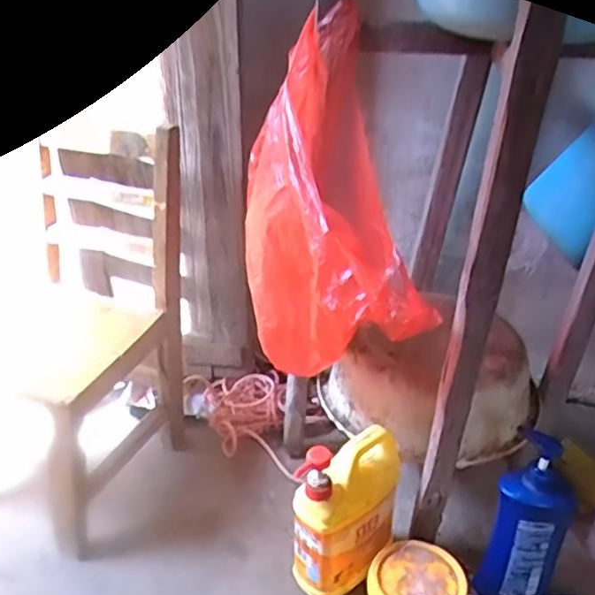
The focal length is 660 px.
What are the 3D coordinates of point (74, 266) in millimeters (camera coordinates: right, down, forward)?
(-383, -53, 1135)

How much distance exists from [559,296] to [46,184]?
2.805ft

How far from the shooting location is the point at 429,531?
837 mm

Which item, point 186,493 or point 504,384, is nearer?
point 504,384

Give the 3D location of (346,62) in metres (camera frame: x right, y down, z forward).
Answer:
(0.057, -0.274, 0.772)

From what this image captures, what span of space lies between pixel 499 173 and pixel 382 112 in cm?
53.2

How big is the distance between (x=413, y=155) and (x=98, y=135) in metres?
0.51

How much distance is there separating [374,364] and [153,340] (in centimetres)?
35.0

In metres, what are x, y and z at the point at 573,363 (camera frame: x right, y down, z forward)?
(0.403, 0.097, 0.958)

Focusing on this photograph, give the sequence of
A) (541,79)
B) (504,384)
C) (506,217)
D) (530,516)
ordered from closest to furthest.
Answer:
(541,79) < (506,217) < (530,516) < (504,384)

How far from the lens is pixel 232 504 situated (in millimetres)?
998

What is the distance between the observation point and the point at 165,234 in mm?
972

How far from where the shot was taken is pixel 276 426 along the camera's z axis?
43.66 inches

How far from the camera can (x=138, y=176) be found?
3.477ft

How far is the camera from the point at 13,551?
92.3cm

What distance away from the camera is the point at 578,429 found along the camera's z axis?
118.2 cm

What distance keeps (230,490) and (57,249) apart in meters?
0.49

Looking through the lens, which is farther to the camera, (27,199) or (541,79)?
(27,199)

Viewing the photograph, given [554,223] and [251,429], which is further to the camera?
[251,429]

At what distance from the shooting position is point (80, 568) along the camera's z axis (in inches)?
34.94

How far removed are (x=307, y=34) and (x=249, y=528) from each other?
679 mm

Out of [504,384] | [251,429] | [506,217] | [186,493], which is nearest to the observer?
[506,217]

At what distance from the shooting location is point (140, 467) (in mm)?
1021
